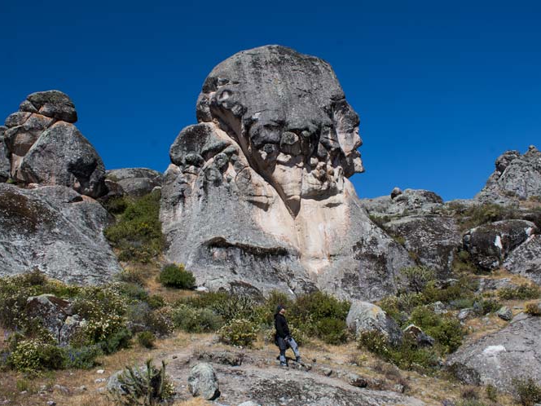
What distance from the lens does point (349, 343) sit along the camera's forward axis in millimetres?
16965

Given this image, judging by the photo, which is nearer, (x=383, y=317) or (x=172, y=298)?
(x=383, y=317)

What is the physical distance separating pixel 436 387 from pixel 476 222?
1853 centimetres

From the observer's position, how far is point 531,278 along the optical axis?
81.0 feet

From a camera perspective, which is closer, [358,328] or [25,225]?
[358,328]

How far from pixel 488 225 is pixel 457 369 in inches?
595

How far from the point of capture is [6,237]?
21.2 metres

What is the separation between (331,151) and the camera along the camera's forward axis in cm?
2881

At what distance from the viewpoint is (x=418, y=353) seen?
16.1 meters

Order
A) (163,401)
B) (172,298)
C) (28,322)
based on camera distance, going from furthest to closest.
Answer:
(172,298)
(28,322)
(163,401)

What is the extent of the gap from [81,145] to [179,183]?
5.41m

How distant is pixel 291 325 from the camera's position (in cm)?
1766

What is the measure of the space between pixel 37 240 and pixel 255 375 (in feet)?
44.3

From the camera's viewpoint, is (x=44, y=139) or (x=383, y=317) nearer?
(x=383, y=317)

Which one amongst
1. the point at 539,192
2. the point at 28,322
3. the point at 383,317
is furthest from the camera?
the point at 539,192

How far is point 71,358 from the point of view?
41.4 feet

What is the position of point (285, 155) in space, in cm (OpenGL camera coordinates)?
(79, 250, -2755)

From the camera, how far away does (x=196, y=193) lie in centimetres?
2760

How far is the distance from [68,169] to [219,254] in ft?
29.2

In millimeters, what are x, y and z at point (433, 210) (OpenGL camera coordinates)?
(11130, -529, -35952)

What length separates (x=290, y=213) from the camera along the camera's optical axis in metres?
28.0

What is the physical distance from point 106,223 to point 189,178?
4.91 meters

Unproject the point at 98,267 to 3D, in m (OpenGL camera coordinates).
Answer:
(-7.16, -2.69, -21.82)
